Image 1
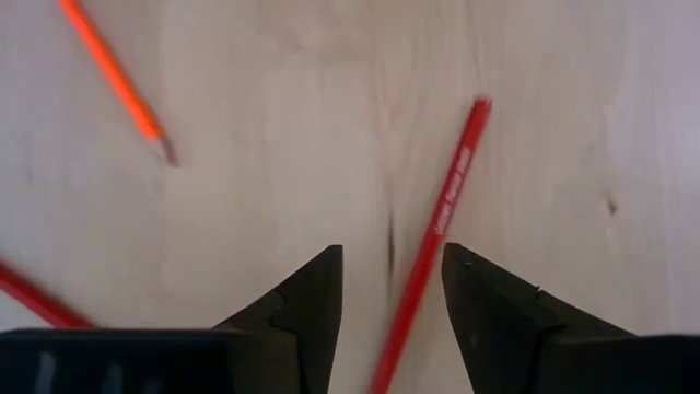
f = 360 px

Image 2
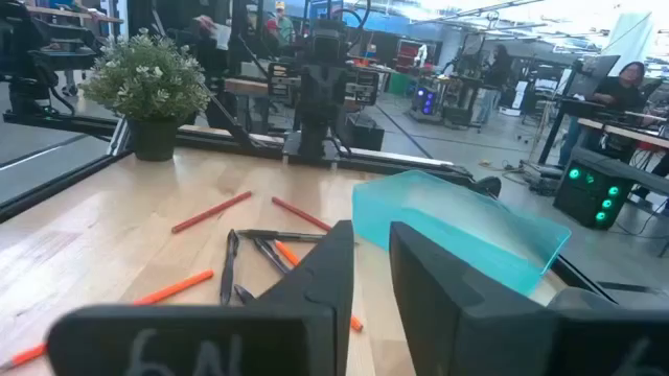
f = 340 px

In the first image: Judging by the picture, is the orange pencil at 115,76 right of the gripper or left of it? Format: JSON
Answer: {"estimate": "left"}
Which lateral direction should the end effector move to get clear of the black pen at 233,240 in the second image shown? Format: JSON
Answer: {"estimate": "right"}
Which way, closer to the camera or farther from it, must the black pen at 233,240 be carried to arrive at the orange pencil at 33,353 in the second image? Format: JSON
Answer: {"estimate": "closer"}
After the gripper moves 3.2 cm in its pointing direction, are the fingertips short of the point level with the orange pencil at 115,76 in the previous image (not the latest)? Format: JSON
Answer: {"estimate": true}
